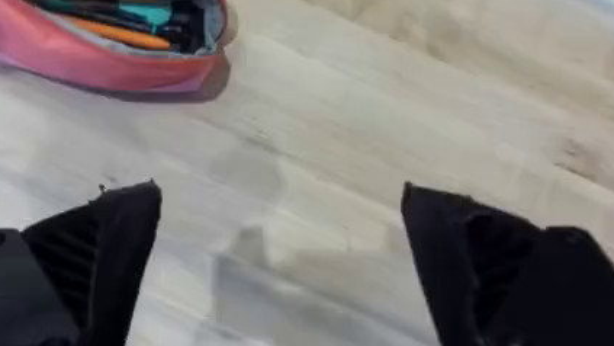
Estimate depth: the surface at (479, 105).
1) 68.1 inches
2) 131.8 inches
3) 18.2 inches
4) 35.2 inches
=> 3
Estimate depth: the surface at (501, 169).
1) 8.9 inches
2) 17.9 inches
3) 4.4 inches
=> 2
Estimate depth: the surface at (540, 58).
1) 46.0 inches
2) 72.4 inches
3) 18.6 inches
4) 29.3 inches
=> 3
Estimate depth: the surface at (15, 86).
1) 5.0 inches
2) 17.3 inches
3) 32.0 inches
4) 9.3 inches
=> 2
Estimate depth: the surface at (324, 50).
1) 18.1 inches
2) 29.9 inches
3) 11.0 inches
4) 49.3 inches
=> 1
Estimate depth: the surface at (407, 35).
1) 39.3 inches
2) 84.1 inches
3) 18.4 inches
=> 3
